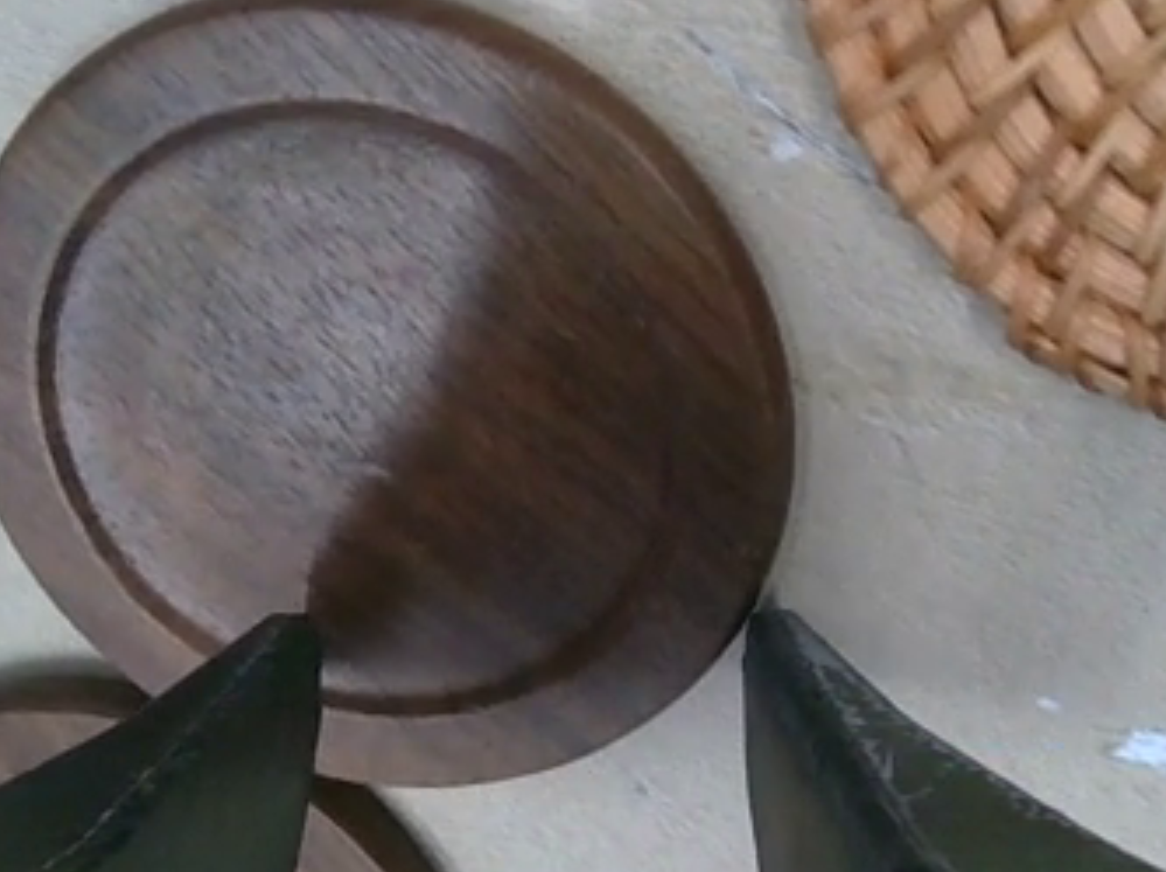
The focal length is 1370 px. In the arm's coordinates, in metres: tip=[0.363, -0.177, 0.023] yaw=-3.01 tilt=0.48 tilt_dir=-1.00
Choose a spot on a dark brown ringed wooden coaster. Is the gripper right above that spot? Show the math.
Dark brown ringed wooden coaster: at (358, 320)
Going straight down, the gripper lands at: (532, 643)
Offset right in the image ≈ -0.017 m
Offset up in the image ≈ 0.037 m
Image right, in the arm's axes = (cos(yaw), sin(yaw)) = (cos(-3.01), sin(-3.01)) = (-0.991, -0.131)
Image up, in the arm's axes = (-sin(yaw), cos(yaw)) = (0.131, -0.991)
Move = offset right · image right + offset up · image up = -0.017 · (-0.991, -0.131) + 0.037 · (0.131, -0.991) = (0.022, -0.034) m
New position = tip + move = (0.363, -0.177) + (0.022, -0.034) = (0.385, -0.211) m
Distance to move = √(0.022² + (-0.034)²) = 0.040 m
Lined up (within 0.02 m)? 0.040 ≥ 0.02, so no
